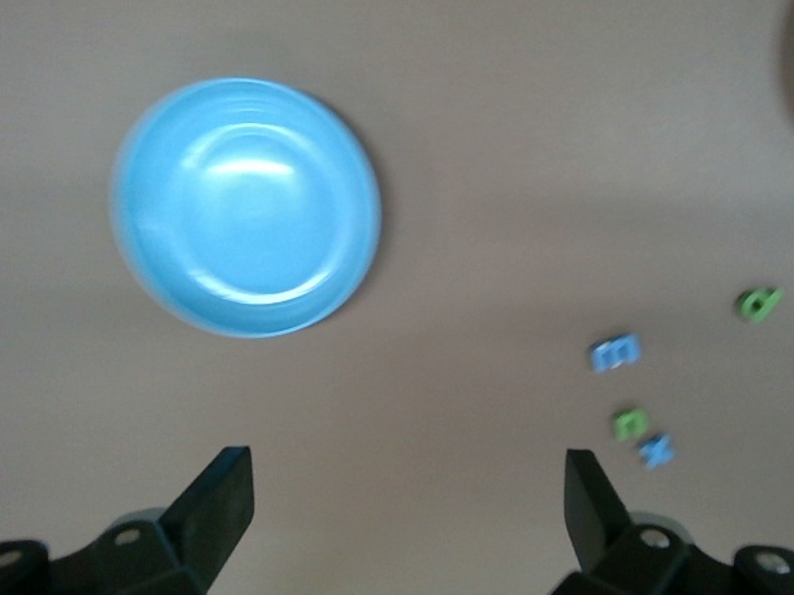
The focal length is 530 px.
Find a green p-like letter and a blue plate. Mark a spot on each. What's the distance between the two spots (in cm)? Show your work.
Green p-like letter: at (757, 302), depth ≈ 45.8 cm
Blue plate: at (248, 196), depth ≈ 42.2 cm
Gap across the image ≈ 43.9 cm
Depth gap = 45.8 - 42.2 = 3.6 cm
Distance = sqrt(gap across the image^2 + depth gap^2) = sqrt(43.9^2 + 3.6^2) = 44.0 cm
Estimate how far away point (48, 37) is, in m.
0.398
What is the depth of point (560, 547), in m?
0.503
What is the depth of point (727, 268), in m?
0.452
